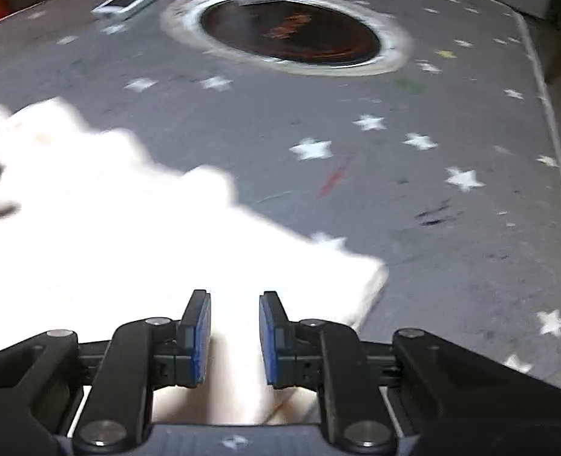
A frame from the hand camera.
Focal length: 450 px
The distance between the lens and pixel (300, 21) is 55 centimeters.
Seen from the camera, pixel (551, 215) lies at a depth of 32 centimeters.
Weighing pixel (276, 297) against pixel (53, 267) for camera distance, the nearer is pixel (276, 297).
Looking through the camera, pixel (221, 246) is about 24 centimeters away.
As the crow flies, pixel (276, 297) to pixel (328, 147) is 23 centimeters.
